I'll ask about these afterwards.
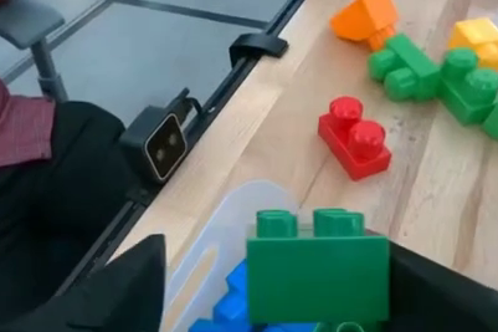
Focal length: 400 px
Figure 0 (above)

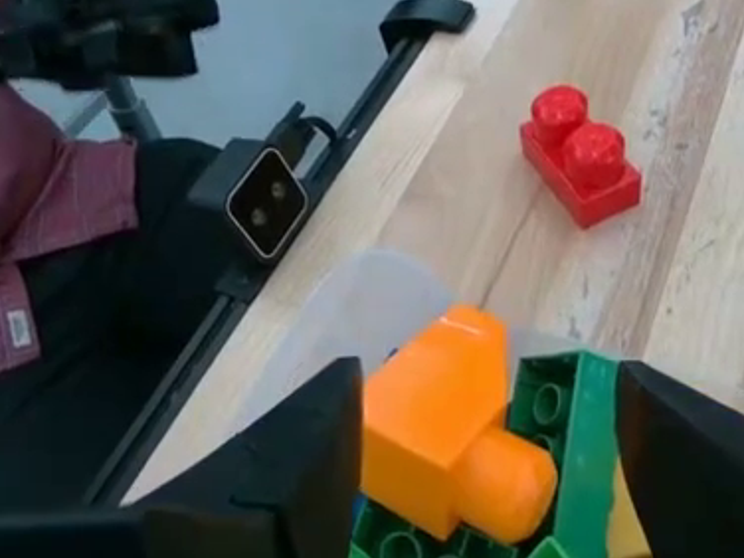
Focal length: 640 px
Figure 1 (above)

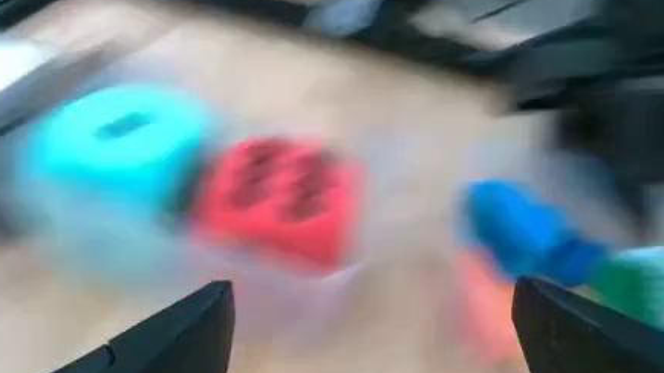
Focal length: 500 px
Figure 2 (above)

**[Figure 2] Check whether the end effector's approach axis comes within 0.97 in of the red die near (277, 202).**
no

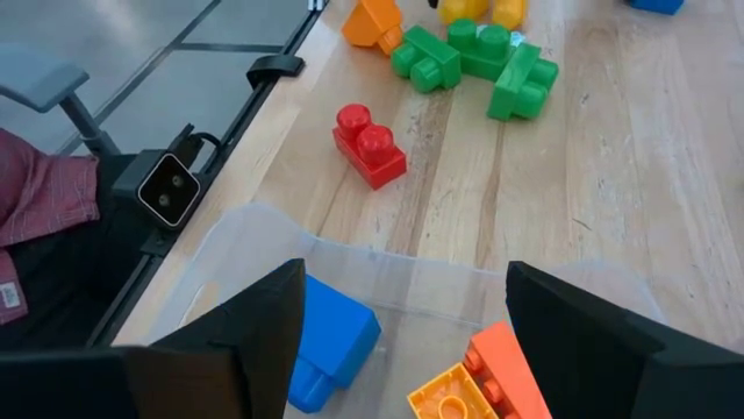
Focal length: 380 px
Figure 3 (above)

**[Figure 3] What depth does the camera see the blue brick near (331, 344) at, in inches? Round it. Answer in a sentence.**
That's 7 in.

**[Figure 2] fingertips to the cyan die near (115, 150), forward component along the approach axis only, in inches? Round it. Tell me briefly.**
Approximately 6 in.

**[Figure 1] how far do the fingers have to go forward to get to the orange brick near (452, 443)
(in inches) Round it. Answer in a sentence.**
That'd be 2 in.

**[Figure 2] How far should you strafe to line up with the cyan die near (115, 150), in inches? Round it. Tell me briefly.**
5 in to the left.

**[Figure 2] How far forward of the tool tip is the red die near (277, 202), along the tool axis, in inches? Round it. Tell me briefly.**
Approx. 6 in.

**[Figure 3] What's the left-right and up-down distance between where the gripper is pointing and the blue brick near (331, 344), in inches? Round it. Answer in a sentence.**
Move 1 in to the left and 3 in down to align with the blue brick near (331, 344).

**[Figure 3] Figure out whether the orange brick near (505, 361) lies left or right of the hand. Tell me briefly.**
From what I can see, right.

